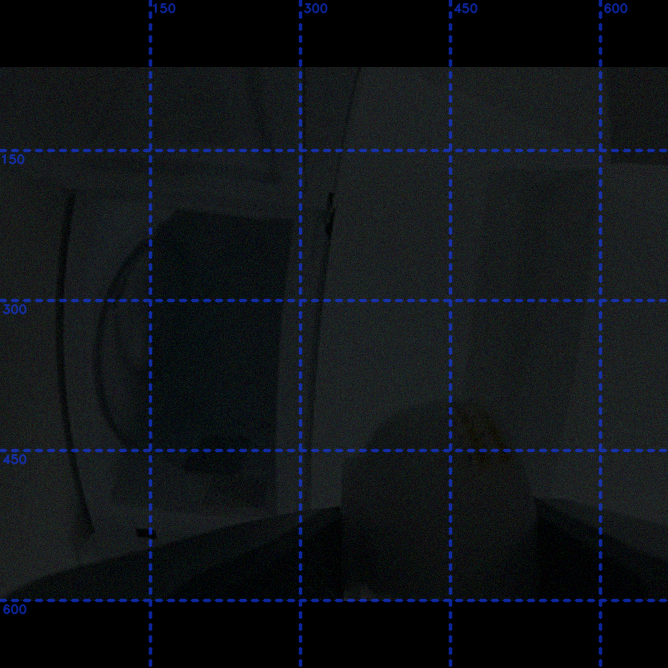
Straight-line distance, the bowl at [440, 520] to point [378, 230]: 0.54 metres.
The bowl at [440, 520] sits 0.07 metres from the camera.
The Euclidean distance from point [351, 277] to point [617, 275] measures 0.50 metres.
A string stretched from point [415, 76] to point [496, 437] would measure 0.46 metres.
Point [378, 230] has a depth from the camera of 0.55 metres.
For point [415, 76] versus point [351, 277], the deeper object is point [351, 277].
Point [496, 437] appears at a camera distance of 0.08 metres.
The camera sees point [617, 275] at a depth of 0.44 metres.
